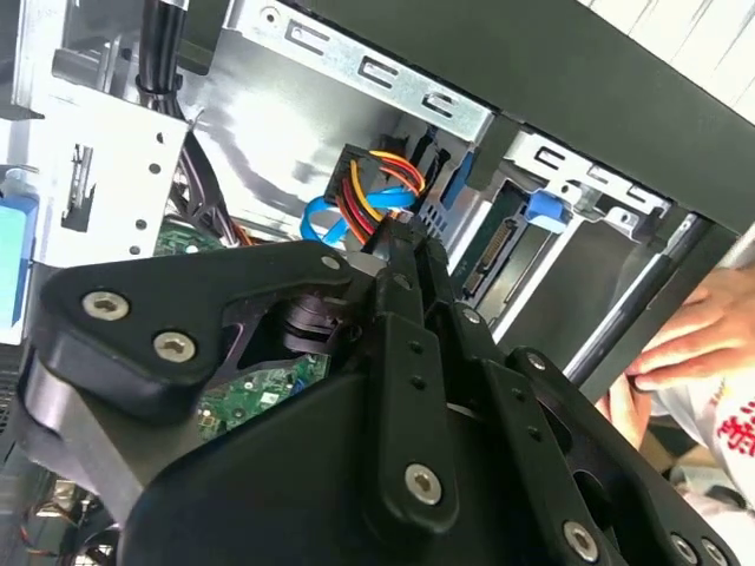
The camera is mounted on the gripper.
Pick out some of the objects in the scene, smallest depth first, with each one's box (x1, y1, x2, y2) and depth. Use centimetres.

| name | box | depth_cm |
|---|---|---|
| perforated metal bracket | [224, 1, 493, 142] | 12.4 |
| perforated metal bracket | [35, 78, 189, 268] | 14.0 |
| blue plastic latch | [525, 191, 567, 233] | 18.9 |
| perforated metal bracket | [505, 130, 671, 241] | 19.6 |
| black cable bundle | [137, 0, 238, 244] | 19.9 |
| black metal rod | [566, 216, 713, 387] | 20.5 |
| blue cable | [300, 186, 416, 245] | 22.6 |
| green circuit board | [155, 221, 224, 256] | 30.7 |
| green circuit board | [198, 355, 329, 442] | 39.5 |

